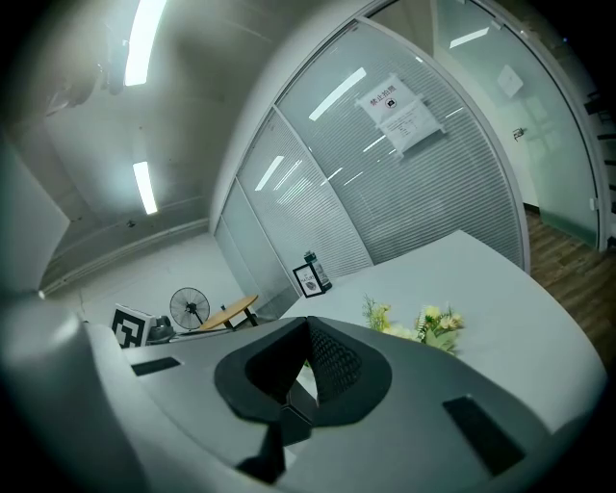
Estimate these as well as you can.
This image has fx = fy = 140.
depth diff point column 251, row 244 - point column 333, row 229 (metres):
1.00
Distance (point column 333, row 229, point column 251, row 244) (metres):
1.49
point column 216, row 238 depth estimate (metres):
3.40
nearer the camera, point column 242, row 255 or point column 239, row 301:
point column 239, row 301
